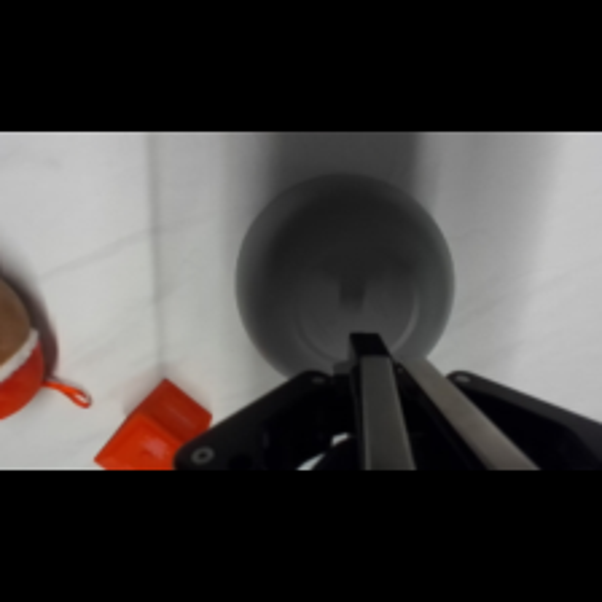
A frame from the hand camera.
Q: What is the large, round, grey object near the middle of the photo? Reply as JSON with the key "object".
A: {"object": "bowl"}
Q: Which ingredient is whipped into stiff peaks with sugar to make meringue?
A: Egg whites
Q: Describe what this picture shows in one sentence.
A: A robot gripper is held above a round grey bowl on a pale, marble-like surface, with a red block and part of a red item with a loop to the left.
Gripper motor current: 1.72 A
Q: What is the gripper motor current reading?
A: The gripper motor current is 1.72 A.
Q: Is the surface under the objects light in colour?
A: Yes, the surface is a pale white-grey.
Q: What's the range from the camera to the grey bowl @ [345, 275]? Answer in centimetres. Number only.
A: 21.0
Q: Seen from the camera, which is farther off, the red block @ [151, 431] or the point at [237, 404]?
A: point at [237, 404]
